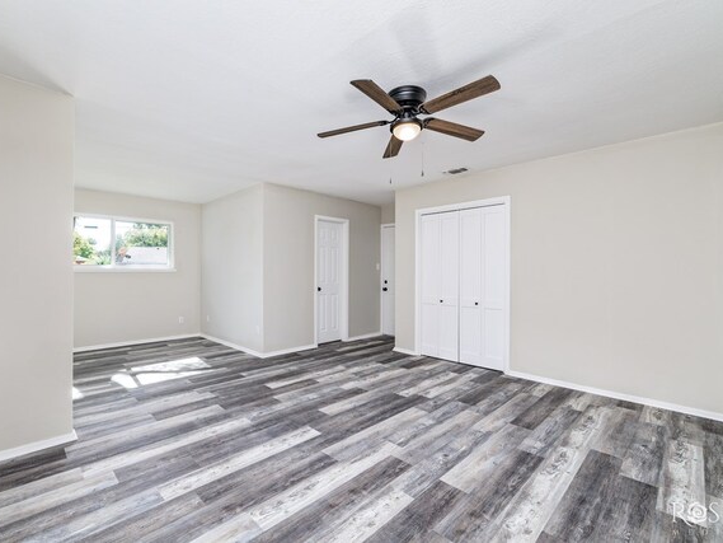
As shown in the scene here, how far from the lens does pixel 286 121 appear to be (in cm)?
303

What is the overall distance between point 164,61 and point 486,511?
3174mm

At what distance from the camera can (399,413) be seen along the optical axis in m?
3.18

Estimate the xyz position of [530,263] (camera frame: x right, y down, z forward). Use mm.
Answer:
(1940, -89, 4208)

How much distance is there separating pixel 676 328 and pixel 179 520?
4.12m

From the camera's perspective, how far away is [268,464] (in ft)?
7.68

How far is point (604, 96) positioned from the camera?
262 cm

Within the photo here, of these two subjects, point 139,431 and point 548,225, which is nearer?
point 139,431

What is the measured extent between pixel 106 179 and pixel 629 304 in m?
6.48

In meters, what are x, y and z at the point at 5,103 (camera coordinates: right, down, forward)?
(-2.37, -1.12, 2.31)

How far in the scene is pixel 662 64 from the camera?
7.35ft

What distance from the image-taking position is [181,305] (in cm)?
648

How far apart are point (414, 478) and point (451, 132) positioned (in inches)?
92.0

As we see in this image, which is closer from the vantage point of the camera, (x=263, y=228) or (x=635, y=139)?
(x=635, y=139)

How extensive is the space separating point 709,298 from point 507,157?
2188 mm

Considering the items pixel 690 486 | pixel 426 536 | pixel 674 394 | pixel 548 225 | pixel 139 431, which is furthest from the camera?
pixel 548 225

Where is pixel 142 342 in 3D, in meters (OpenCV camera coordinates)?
(-3.70, 1.20, 5.94)

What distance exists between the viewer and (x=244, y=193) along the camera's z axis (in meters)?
5.56

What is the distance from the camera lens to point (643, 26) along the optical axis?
1894mm

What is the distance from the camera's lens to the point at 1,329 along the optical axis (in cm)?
230

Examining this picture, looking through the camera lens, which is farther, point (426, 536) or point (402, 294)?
point (402, 294)

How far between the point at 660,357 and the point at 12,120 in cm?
551

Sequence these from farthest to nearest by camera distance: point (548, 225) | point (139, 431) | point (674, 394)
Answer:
point (548, 225) → point (674, 394) → point (139, 431)
